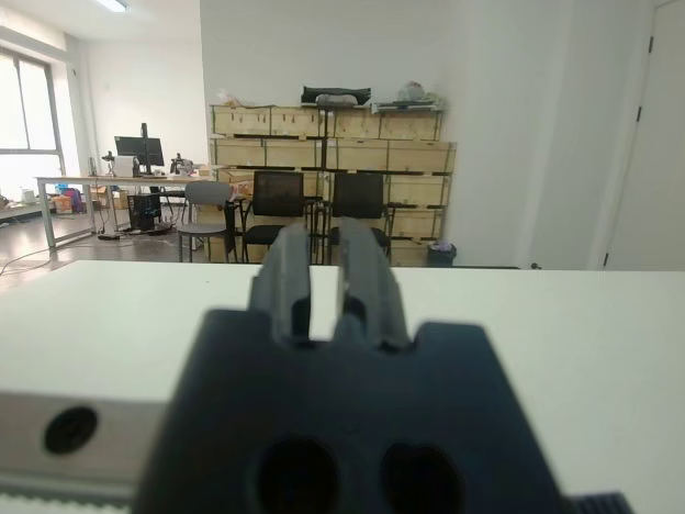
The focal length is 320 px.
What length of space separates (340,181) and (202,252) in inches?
60.64

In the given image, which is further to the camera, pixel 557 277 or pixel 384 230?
pixel 384 230

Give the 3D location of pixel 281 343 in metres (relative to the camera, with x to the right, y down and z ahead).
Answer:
(-0.011, 0.016, 0.059)

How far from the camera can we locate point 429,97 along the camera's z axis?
8.578 feet

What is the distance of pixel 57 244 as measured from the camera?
3.18 m

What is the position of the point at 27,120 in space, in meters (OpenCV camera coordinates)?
(-4.057, -1.769, 3.858)

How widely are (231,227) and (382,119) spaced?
4.889ft

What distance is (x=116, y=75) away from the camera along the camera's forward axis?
13.967 feet

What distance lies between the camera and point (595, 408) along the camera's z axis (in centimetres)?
30.5

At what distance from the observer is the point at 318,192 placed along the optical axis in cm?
276.6

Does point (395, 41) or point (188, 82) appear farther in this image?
point (188, 82)

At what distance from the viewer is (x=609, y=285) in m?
0.63

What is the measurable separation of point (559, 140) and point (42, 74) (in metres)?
5.96

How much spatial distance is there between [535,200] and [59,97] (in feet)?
19.16

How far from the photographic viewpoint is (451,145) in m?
2.58

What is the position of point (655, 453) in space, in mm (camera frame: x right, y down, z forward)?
(245, 153, 255)

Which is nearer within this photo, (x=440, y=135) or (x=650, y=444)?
(x=650, y=444)

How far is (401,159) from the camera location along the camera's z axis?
2.65 m

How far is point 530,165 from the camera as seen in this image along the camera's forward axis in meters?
2.51

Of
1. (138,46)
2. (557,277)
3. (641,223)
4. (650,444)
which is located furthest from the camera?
(138,46)

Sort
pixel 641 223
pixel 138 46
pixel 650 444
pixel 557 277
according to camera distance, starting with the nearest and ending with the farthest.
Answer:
pixel 650 444 < pixel 557 277 < pixel 641 223 < pixel 138 46

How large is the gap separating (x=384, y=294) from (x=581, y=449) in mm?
285

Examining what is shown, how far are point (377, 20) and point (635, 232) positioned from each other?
2.41m
